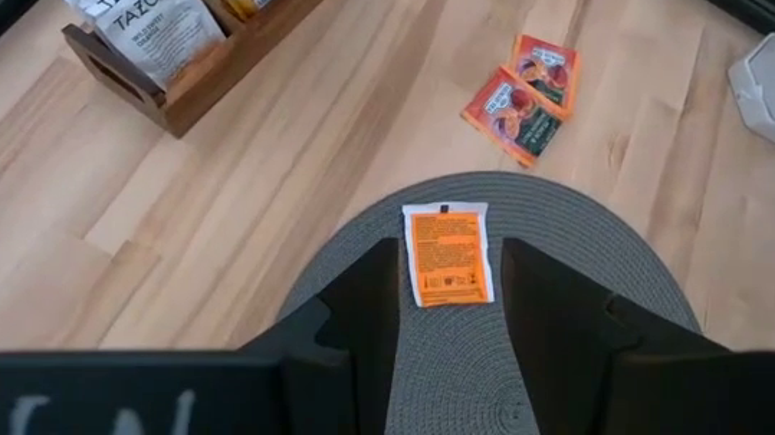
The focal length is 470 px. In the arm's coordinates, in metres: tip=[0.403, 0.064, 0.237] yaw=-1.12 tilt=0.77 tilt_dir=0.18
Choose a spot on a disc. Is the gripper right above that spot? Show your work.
Disc: pixel (450, 363)
Where the gripper would land: (341, 332)
Gap right in the image ≈ 0.081 m
Gap up in the image ≈ -0.020 m
Image right, in the arm's axes = (cos(yaw), sin(yaw)) = (cos(-1.12), sin(-1.12)) = (0.436, -0.900)
Image up, in the arm's axes = (-sin(yaw), cos(yaw)) = (0.900, 0.436)
Move = gap right × image right + gap up × image up = 0.081 × (0.436, -0.900) + (-0.020) × (0.900, 0.436) = (0.017, -0.082) m
Target = tip + move = (0.403, 0.064) + (0.017, -0.082) = (0.420, -0.018) m
Distance to move = √(0.017² + (-0.082)²) = 0.084 m
Lined up (within 0.02 m)? 0.084 ≥ 0.02, so no
